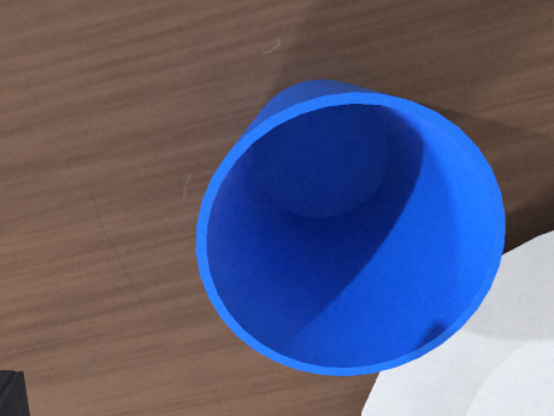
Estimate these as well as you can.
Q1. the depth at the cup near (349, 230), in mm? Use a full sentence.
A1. The cup near (349, 230) appears at a camera distance of 268 mm.

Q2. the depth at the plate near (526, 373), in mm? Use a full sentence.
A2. The plate near (526, 373) appears at a camera distance of 314 mm.

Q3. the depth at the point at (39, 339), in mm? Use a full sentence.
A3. The point at (39, 339) appears at a camera distance of 304 mm.

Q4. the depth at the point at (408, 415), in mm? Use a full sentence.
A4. The point at (408, 415) appears at a camera distance of 310 mm.

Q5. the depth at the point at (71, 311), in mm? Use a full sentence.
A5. The point at (71, 311) appears at a camera distance of 299 mm.

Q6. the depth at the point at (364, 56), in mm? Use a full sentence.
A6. The point at (364, 56) appears at a camera distance of 260 mm.

